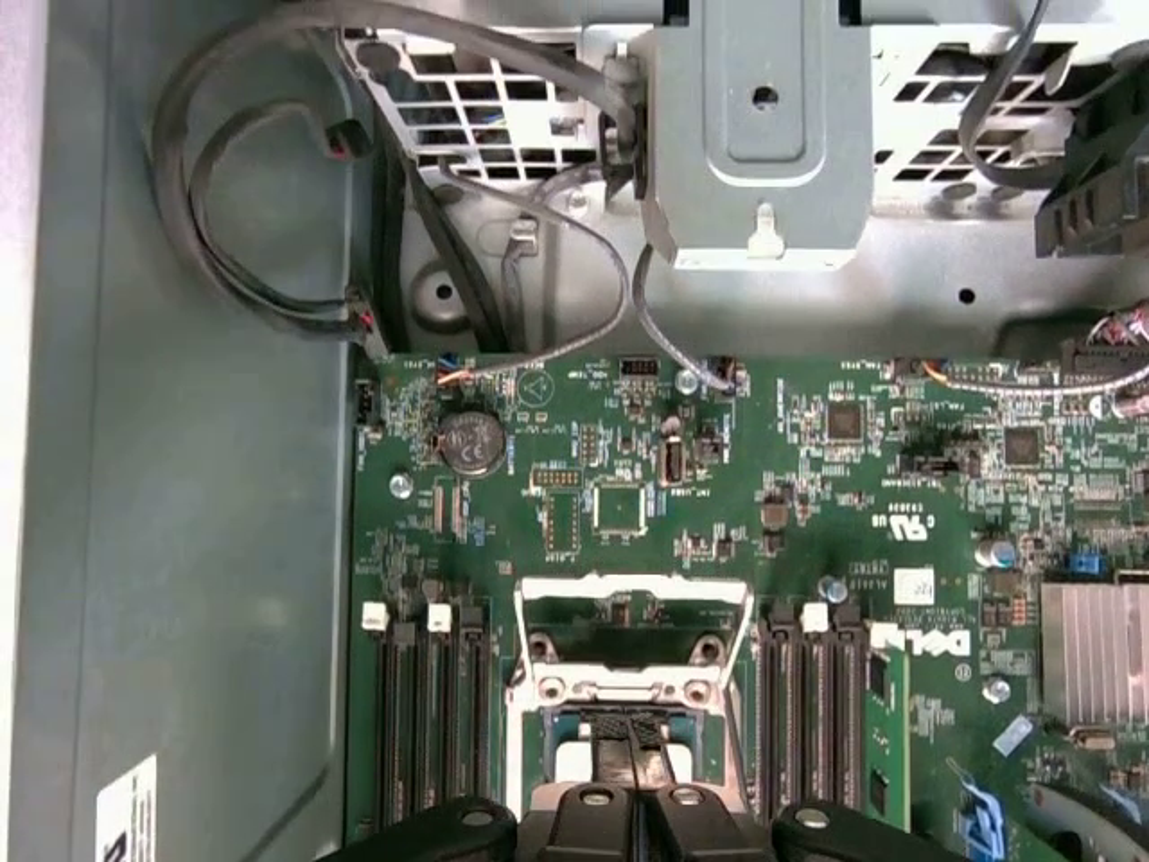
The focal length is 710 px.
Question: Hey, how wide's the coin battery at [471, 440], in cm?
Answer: About 2.2 centimeters

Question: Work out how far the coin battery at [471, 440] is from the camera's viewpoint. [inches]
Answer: About 9.1 inches

